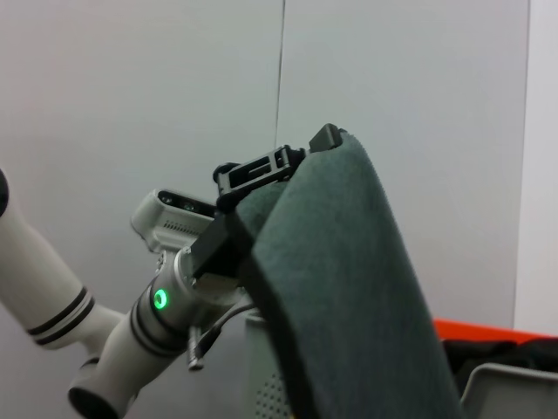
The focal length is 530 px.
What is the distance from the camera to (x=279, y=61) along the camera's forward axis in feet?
2.434

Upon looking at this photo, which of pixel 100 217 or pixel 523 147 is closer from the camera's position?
pixel 100 217

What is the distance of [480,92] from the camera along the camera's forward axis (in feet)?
2.623

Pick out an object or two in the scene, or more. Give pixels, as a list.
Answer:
- hanging cloth (348, 288)

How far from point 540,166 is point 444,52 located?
217 millimetres

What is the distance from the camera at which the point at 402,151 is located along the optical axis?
773mm

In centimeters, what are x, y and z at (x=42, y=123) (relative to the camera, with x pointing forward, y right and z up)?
(68.3, -31.1, 11.2)

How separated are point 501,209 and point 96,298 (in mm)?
593

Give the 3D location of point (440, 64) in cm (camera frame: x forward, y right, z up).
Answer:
(78.8, 23.1, 21.8)

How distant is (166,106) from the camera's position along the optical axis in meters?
0.712

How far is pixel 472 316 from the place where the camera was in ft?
2.596

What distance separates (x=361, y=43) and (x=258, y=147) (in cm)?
21.4

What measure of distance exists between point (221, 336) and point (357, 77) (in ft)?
1.356

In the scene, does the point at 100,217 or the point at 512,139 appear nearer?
the point at 100,217

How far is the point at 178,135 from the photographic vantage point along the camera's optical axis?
71.5cm

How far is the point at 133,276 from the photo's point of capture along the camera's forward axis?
0.701 metres

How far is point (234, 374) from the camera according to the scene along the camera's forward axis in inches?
28.53
